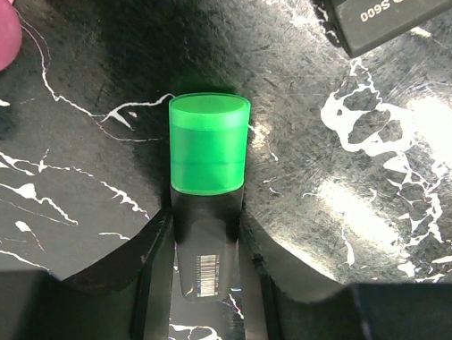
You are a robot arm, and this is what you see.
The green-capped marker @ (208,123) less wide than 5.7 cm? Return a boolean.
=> true
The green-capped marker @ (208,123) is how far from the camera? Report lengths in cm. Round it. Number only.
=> 10
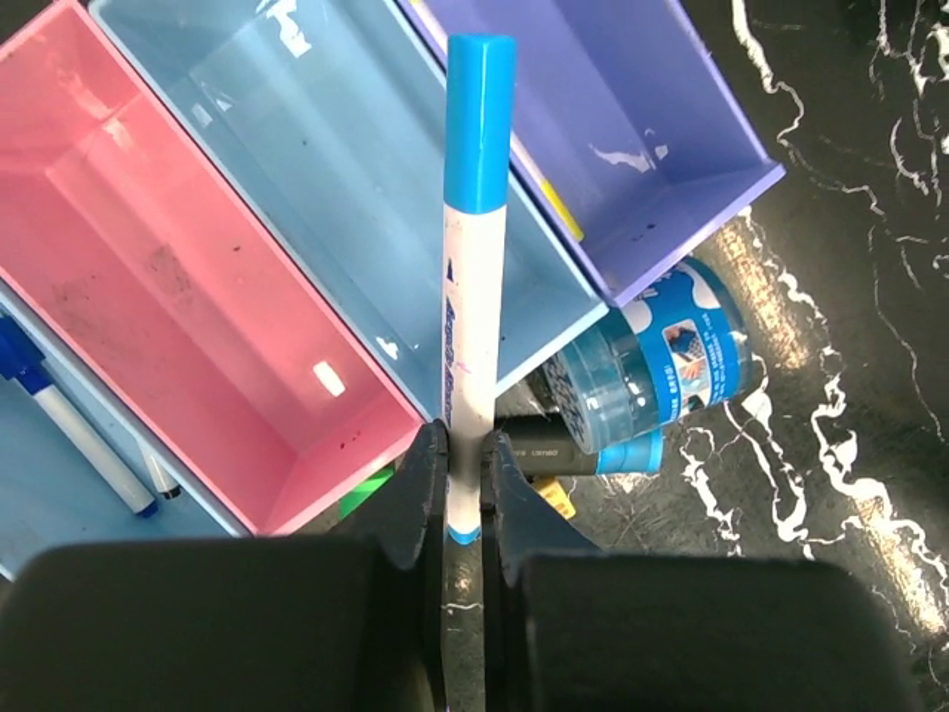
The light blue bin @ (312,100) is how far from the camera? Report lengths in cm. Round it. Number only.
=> 24
